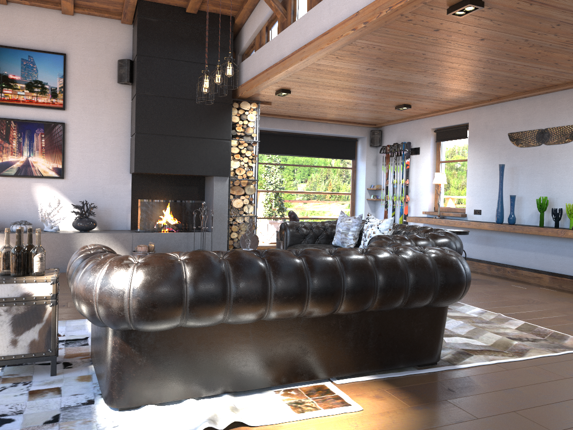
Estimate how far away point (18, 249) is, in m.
2.96
